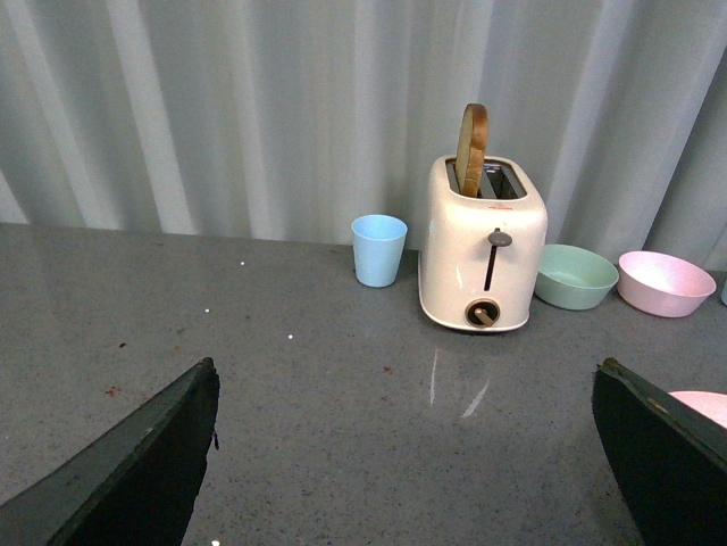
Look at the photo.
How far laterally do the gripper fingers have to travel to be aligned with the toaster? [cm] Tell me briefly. That's 12.1cm right.
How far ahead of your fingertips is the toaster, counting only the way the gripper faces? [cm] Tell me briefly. Estimated 36.7cm.
